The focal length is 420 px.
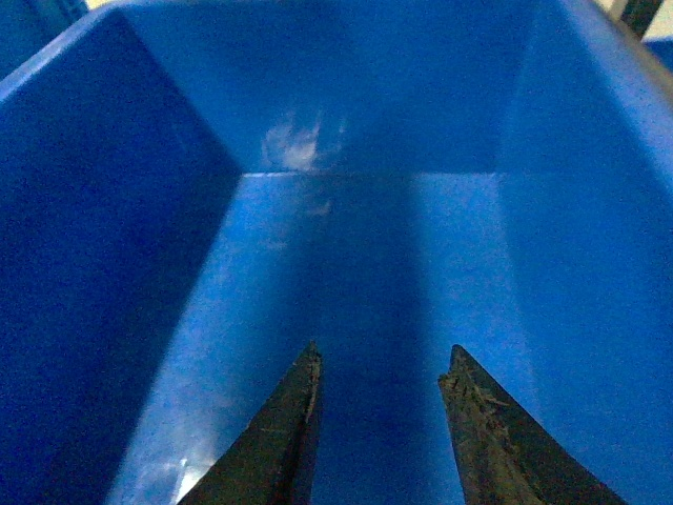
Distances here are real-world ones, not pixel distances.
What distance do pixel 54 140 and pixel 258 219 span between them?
0.18 meters

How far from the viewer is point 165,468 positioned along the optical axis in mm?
267

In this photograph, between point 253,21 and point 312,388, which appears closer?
point 312,388

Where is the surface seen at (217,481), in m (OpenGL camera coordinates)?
(-0.019, -0.032, -0.061)

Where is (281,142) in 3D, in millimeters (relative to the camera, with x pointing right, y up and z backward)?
(-63, 118, -415)

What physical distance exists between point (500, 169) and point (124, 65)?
0.34 meters

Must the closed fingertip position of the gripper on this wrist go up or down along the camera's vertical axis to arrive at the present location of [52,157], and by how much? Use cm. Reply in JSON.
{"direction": "up", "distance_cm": 9.2}

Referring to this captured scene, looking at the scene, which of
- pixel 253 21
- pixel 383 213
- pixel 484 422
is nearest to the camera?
pixel 484 422

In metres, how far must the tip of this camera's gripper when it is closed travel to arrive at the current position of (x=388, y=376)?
0.20

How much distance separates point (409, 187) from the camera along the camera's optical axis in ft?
1.37

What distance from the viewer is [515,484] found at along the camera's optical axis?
6.6cm

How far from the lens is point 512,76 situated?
0.34 m

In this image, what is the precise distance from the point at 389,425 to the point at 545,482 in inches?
8.82

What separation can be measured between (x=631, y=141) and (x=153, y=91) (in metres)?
0.37

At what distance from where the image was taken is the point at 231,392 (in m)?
0.30

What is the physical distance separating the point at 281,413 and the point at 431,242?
0.31m

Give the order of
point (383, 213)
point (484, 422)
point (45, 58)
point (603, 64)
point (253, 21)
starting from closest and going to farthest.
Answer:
point (484, 422)
point (603, 64)
point (45, 58)
point (253, 21)
point (383, 213)

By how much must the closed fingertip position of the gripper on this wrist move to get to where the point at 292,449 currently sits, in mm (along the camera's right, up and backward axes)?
(-18, -8, 33)

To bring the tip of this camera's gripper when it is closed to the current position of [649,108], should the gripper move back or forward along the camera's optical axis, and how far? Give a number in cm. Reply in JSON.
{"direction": "forward", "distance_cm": 7.0}

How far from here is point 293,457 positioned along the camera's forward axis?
0.228 ft

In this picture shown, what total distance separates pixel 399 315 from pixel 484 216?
0.431ft

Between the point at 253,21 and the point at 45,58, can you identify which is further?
the point at 253,21

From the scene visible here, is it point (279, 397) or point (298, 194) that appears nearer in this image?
point (279, 397)

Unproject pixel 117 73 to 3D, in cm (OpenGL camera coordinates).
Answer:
(-18.4, 15.2, -33.6)

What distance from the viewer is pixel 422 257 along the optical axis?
361 millimetres

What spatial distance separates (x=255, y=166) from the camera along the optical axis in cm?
44.1

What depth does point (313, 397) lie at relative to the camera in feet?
0.27
